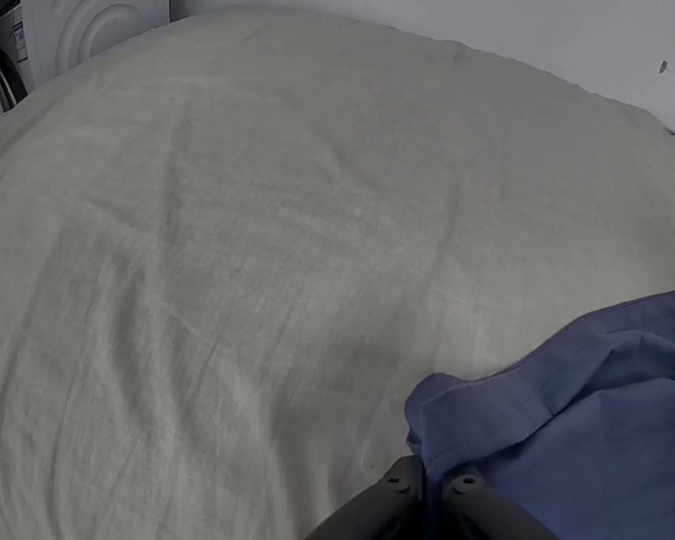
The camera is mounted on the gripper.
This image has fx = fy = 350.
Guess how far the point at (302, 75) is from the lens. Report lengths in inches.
18.3 inches
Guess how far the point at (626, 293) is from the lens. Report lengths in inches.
9.1 inches
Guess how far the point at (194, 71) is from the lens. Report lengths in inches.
19.0 inches
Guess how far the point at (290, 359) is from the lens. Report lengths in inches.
7.7 inches
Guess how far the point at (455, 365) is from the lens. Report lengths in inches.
7.6 inches
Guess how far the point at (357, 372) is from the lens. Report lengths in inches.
7.5 inches
